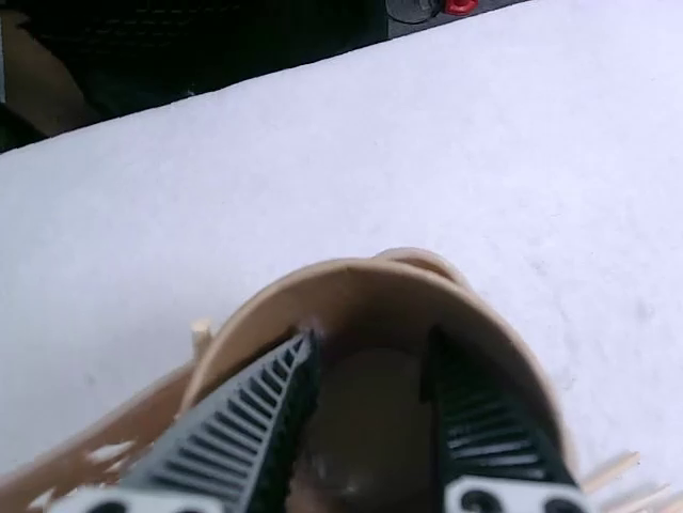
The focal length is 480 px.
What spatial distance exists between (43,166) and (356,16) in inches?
19.07

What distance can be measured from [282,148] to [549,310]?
0.640 ft

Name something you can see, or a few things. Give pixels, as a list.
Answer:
- top cup (352, 280)

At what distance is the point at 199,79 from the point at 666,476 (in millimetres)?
645

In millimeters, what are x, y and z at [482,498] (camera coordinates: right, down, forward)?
(22, 38, 76)

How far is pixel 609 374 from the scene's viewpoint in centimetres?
26.9

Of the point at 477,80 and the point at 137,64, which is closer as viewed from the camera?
the point at 477,80

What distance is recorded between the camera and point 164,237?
304 millimetres

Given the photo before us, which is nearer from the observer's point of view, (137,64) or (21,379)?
(21,379)

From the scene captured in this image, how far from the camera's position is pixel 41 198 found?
31.7 cm

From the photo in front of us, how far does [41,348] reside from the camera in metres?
0.284

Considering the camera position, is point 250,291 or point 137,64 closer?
point 250,291

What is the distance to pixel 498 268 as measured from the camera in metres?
0.289

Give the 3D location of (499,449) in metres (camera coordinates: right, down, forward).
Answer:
(0.029, 0.034, 0.087)

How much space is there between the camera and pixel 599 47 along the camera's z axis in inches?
13.33

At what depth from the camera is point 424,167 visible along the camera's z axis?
0.312m

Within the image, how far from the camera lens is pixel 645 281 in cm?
28.5

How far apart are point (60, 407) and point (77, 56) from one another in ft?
1.596
